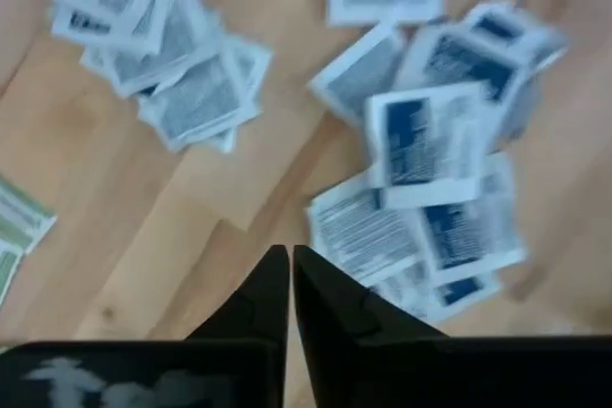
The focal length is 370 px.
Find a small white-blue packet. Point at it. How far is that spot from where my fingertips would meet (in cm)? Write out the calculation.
Where the fingertips would meet: pixel (296, 266), depth: about 10.9 cm
Small white-blue packet: pixel (424, 120), depth: about 16.1 cm
Ahead = object depth - fingertip depth = 16.1 - 10.9 = 5.2 cm
Right of the fingertips: about 6.1 cm
Down from the fingertips: about -5.5 cm
Total distance = sqrt(ahead^2 + right^2 + down^2) = sqrt(5.2^2 + 6.1^2 + (-5.5)^2) = 9.7 cm
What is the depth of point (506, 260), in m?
0.174
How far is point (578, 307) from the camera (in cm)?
17.7
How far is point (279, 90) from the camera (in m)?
0.169
